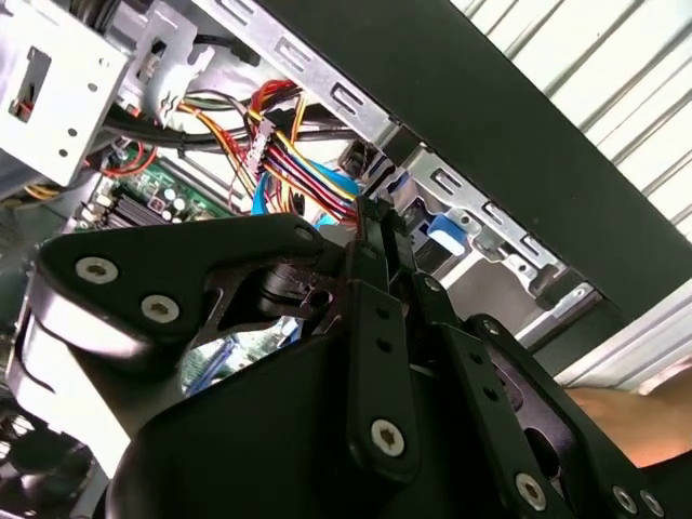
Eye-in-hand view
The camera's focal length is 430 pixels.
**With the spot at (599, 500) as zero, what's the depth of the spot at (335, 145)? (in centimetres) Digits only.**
23.4

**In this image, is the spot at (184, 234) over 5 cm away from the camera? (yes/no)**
yes

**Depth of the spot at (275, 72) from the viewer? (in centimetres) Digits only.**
29.8

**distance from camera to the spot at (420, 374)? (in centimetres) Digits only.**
9.3

